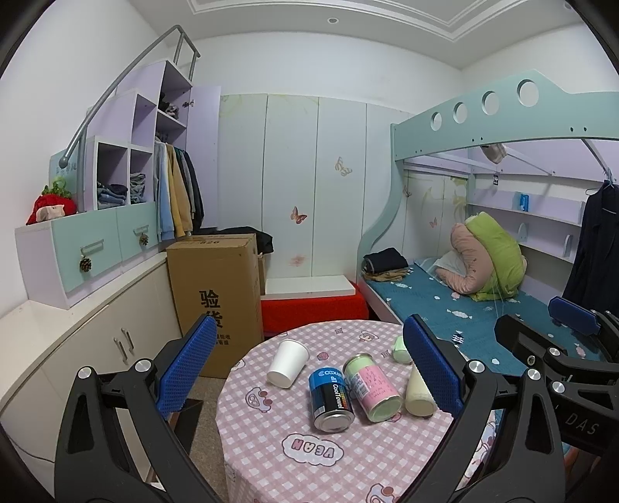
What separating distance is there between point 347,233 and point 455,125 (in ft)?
3.856

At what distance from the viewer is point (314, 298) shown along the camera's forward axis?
161.9 cm

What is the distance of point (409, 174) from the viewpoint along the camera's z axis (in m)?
1.837

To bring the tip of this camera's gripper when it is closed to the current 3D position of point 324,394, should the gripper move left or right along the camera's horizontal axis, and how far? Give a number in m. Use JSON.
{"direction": "right", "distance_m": 0.023}

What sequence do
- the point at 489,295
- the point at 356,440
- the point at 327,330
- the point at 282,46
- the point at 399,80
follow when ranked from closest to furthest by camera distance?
the point at 356,440 → the point at 327,330 → the point at 489,295 → the point at 282,46 → the point at 399,80

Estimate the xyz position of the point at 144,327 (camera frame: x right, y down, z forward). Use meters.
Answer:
(-0.708, 0.333, 0.791)

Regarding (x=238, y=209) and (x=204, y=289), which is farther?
(x=238, y=209)

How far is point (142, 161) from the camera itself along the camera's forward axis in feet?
3.331

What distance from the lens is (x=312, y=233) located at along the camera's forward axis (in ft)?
6.110

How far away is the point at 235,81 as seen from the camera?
149.5 cm

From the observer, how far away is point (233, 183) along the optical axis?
5.542 ft

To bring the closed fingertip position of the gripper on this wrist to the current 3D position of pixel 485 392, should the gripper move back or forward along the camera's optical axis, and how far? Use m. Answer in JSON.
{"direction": "back", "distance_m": 0.080}

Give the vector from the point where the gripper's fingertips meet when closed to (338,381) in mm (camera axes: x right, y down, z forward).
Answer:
(49, 194, 235)

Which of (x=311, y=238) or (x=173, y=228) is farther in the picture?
(x=311, y=238)

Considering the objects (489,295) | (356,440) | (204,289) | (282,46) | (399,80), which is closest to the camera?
(356,440)

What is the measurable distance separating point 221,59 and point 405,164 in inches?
71.57

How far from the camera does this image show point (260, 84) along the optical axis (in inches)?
60.42

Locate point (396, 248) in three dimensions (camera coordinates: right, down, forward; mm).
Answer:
(750, -4, 1979)

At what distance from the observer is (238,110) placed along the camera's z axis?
155.8cm

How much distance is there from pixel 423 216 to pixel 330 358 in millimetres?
1811

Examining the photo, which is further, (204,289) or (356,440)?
(204,289)

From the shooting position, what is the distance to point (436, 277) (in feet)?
5.726

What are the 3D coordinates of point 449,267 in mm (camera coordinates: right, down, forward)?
(1062, 138, 1585)

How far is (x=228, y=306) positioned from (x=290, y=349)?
78.8 centimetres

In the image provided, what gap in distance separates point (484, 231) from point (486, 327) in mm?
733

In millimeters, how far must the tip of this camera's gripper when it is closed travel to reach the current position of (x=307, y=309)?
1484

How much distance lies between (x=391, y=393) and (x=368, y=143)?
1830 mm
